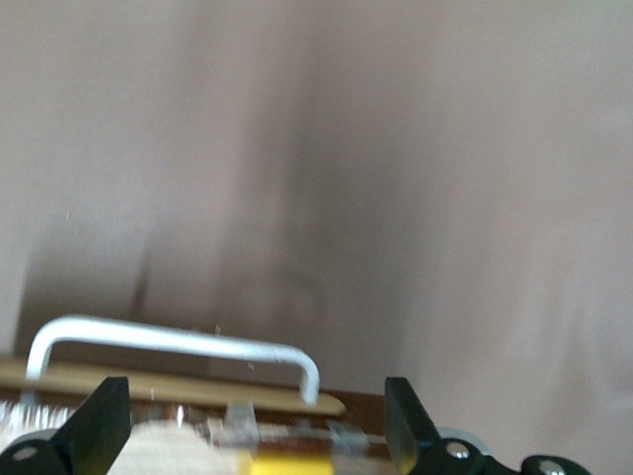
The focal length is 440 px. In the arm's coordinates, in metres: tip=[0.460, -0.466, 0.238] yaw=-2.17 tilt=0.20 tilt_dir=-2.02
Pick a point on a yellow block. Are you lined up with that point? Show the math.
Yellow block: at (264, 471)
Going straight down, the gripper lands at: (223, 276)
Error right in the image ≈ 0.012 m
Error up in the image ≈ -0.079 m
Image right, in the arm's axes = (cos(yaw), sin(yaw)) = (cos(-2.17), sin(-2.17)) = (-0.564, -0.826)
Image up, in the arm's axes = (-sin(yaw), cos(yaw)) = (0.826, -0.564)
Move = error right * image right + error up * image up = 0.012 * (-0.564, -0.826) + (-0.079) * (0.826, -0.564) = (-0.072, 0.035) m
Target = tip + move = (0.460, -0.466) + (-0.072, 0.035) = (0.388, -0.431) m
Distance to move = sqrt((-0.072)^2 + 0.035^2) = 0.080 m
Lined up (within 0.02 m)? 0.080 >= 0.02, so no
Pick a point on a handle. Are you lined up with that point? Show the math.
Handle: at (81, 328)
Going straight down, the gripper lands at: (223, 276)
Error right in the image ≈ -0.098 m
Error up in the image ≈ -0.010 m
Image right, in the arm's axes = (cos(yaw), sin(yaw)) = (cos(-2.17), sin(-2.17)) = (-0.564, -0.826)
Image up, in the arm's axes = (-sin(yaw), cos(yaw)) = (0.826, -0.564)
Move = error right * image right + error up * image up = -0.098 * (-0.564, -0.826) + (-0.010) * (0.826, -0.564) = (0.047, 0.087) m
Target = tip + move = (0.460, -0.466) + (0.047, 0.087) = (0.507, -0.379) m
Distance to move = sqrt(0.047^2 + 0.087^2) = 0.099 m
Lined up (within 0.02 m)? 0.099 >= 0.02, so no
